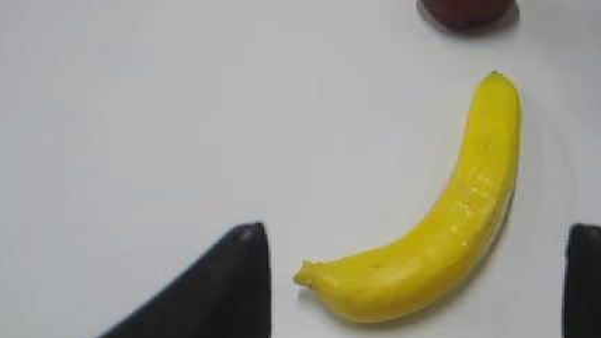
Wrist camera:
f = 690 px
Input: So if I just push forward from here, do I pass within 5 centimeters of the banana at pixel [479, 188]? (Y/N)
Output: N
Input: How far in the gripper's pointing direction does the banana lie beyond the fingertips in cm? Use a full sentence.
Output: Along the tool axis, the banana sits beyond the tool tip by 22.6 centimeters.
